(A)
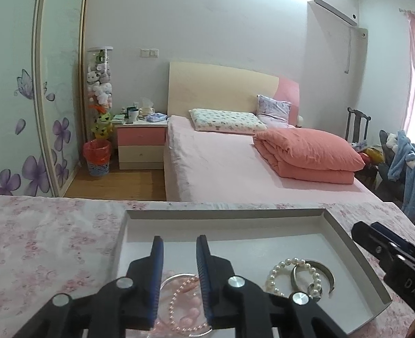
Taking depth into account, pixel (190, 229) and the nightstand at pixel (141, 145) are 1.7 m apart.
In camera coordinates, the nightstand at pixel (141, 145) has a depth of 1.8 m.
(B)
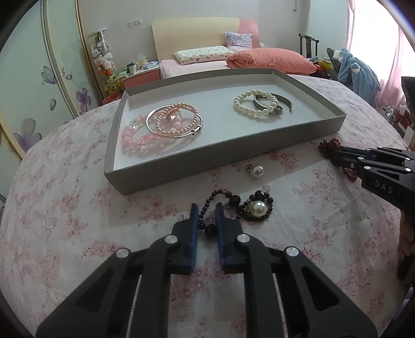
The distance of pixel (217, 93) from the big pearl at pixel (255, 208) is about 0.2 m.
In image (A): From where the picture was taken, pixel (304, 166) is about 1.1 m away.
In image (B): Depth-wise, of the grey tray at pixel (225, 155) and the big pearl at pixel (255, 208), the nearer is the big pearl.
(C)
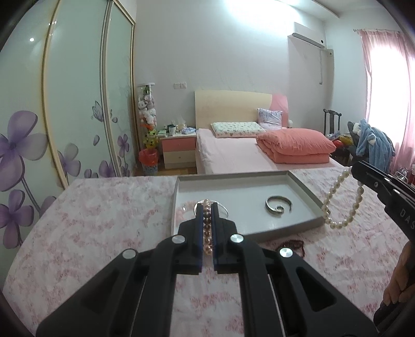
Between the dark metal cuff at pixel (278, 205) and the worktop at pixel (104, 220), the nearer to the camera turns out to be the worktop.
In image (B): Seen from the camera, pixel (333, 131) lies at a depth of 0.2 m.
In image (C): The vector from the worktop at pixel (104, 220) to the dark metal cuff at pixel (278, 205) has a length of 0.4 m.
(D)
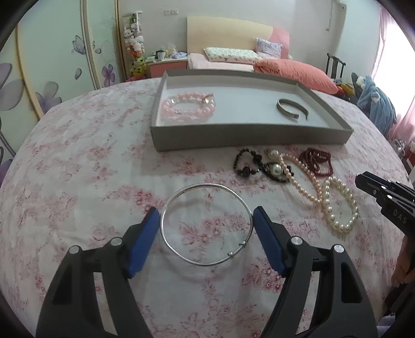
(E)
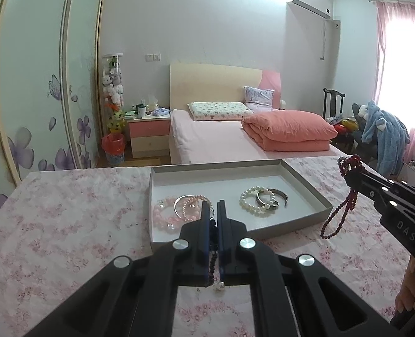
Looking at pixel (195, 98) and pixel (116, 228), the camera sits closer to pixel (116, 228).
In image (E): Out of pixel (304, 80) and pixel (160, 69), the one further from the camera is pixel (304, 80).
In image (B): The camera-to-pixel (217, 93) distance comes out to 0.3 m.
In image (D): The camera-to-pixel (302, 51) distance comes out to 1.7 m.
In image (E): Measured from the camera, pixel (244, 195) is 0.4 m away.
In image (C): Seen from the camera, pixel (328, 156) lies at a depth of 1.2 m.
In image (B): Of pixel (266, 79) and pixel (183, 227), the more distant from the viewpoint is pixel (266, 79).
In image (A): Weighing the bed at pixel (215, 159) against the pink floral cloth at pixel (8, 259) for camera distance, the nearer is the pink floral cloth.
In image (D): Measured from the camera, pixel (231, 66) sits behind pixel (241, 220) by 1.2 m.
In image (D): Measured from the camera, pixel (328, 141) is 0.2 m away.
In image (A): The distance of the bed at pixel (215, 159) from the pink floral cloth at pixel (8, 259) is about 1.2 m.
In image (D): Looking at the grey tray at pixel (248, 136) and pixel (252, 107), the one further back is pixel (252, 107).
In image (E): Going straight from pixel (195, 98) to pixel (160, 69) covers 0.5 m.
